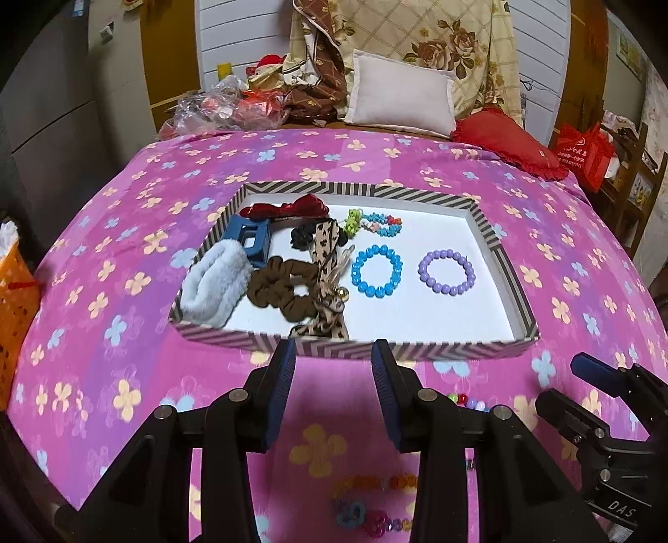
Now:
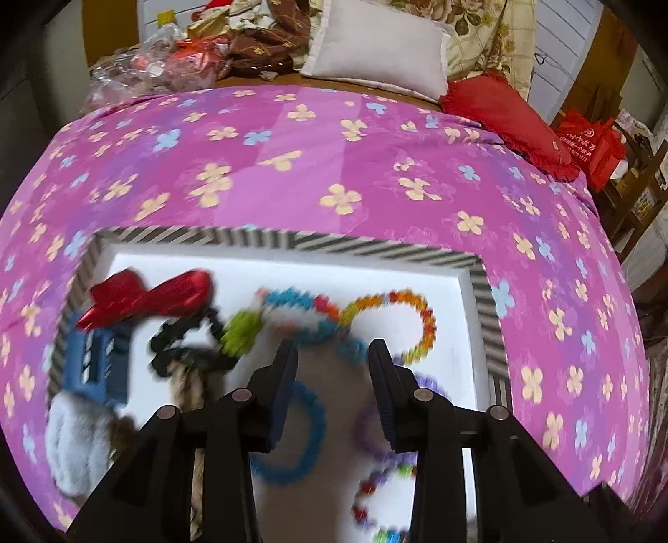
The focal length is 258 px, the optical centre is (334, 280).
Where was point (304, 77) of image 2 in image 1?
[347, 124]
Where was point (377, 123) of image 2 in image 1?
[407, 149]
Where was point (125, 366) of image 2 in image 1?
[268, 246]
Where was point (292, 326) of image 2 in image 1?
[376, 229]
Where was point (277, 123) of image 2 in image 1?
[342, 150]
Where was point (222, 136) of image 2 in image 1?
[307, 156]
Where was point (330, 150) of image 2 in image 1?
[382, 162]
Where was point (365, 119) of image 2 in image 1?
[398, 148]
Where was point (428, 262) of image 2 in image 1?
[444, 204]
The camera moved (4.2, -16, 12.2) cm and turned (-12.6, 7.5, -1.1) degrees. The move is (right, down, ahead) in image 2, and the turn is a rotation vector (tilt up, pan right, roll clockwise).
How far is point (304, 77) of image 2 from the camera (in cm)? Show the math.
Same point in image 1: (347, 124)
Lens distortion: too large to triangulate
Estimated depth ≈ 51.1 cm
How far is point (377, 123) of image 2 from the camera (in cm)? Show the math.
Same point in image 1: (407, 149)
Lens distortion: too large to triangulate
Estimated depth ≈ 32.3 cm
